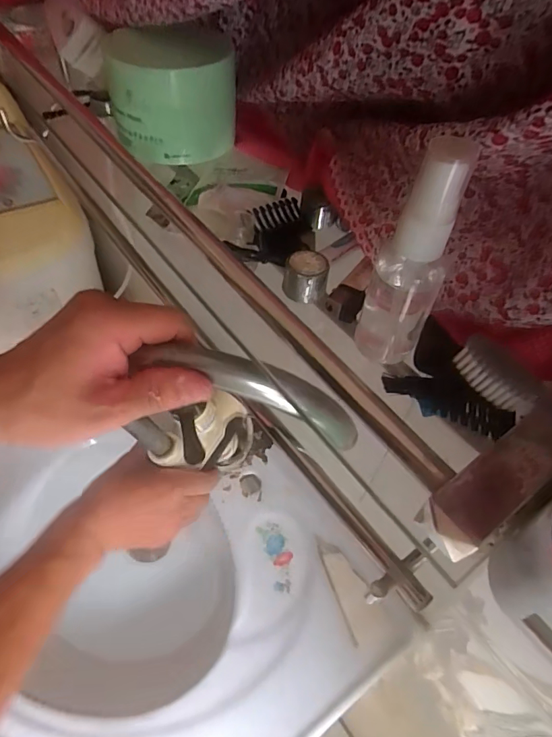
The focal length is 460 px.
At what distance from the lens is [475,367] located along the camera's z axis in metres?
0.167

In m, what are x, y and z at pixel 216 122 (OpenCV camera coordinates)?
(-0.041, -0.171, 0.321)

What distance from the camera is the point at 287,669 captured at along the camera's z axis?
0.470 meters

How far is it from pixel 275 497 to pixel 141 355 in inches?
15.04

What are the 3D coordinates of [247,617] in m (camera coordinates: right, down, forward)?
(-0.031, 0.276, 0.507)

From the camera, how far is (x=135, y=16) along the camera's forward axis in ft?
0.996

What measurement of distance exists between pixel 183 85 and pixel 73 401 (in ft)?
0.683

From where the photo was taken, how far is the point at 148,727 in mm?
436

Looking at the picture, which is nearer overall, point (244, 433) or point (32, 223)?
point (244, 433)

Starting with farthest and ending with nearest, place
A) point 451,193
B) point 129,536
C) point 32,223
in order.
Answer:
1. point 32,223
2. point 129,536
3. point 451,193

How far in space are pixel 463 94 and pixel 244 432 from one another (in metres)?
0.507

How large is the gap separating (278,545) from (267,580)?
4.1 centimetres

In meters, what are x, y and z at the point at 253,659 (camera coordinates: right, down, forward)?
(-0.024, 0.304, 0.478)

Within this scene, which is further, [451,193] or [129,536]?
[129,536]

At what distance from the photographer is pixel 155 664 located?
523mm

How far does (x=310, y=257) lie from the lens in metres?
0.244

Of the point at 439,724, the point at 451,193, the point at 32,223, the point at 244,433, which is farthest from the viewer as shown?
the point at 439,724

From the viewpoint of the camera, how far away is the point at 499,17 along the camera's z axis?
160 millimetres

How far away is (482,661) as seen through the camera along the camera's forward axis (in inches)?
45.62

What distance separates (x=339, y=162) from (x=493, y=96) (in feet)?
0.325

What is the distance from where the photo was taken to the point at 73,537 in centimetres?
39.9

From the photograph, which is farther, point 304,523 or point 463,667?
point 463,667

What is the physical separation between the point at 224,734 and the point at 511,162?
0.518 m
